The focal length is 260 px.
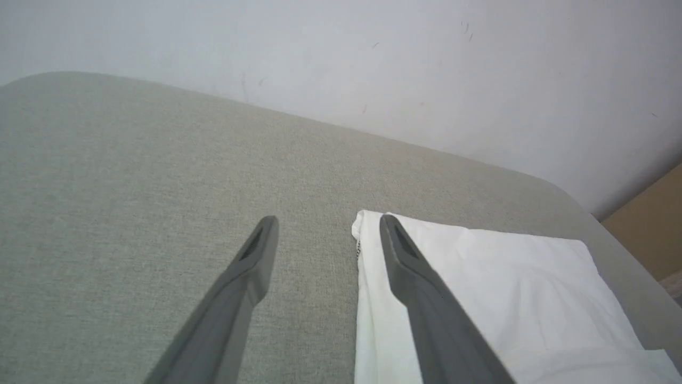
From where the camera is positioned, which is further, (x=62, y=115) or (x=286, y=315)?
(x=62, y=115)

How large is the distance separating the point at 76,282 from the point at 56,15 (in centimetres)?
54.5

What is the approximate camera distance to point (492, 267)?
0.941 ft

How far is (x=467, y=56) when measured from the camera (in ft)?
1.783

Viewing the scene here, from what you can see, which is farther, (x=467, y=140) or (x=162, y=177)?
(x=467, y=140)

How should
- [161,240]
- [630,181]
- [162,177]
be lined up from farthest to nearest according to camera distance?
[630,181], [162,177], [161,240]

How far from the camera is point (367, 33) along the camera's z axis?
499 mm

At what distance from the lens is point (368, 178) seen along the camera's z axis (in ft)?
1.121

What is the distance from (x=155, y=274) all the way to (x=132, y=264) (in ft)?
0.059

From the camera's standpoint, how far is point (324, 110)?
597mm

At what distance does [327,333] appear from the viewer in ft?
0.634

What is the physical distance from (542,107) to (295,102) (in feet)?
1.983

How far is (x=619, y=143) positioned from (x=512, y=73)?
494 mm

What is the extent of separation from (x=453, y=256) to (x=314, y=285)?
0.156 meters

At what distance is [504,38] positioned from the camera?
52.6 centimetres

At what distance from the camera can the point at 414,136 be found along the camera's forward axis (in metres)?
0.666

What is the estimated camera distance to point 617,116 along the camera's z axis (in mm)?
680

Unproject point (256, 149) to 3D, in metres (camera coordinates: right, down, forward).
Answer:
(-0.102, -0.044, 0.324)

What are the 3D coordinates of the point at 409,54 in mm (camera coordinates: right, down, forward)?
(141, -264, 531)

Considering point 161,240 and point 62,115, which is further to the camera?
point 62,115

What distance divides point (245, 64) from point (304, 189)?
14.19 inches

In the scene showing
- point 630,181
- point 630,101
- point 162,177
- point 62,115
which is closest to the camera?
point 162,177

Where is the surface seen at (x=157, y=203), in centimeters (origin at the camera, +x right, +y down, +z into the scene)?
(-15.6, 1.6, 22.4)
